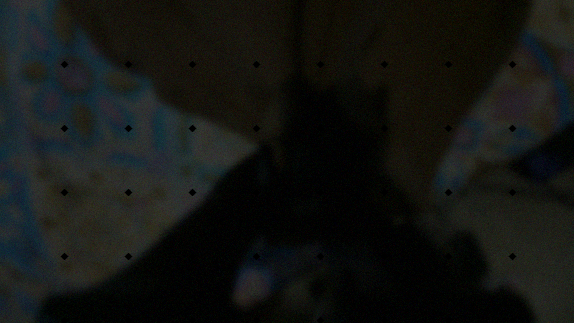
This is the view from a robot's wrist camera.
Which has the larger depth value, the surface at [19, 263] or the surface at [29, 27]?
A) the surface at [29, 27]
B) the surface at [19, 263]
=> B
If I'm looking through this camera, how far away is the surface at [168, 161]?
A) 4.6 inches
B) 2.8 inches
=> A
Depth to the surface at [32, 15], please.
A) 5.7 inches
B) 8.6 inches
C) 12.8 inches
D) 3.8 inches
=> D
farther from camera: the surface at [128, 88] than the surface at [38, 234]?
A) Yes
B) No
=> B
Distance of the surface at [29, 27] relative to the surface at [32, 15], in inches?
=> 0.2 inches
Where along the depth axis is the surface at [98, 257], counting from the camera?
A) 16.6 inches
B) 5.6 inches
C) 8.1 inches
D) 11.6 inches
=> B
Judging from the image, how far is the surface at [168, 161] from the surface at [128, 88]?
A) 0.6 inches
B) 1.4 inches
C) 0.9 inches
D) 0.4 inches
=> B
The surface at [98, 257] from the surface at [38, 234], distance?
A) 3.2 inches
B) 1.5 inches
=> B
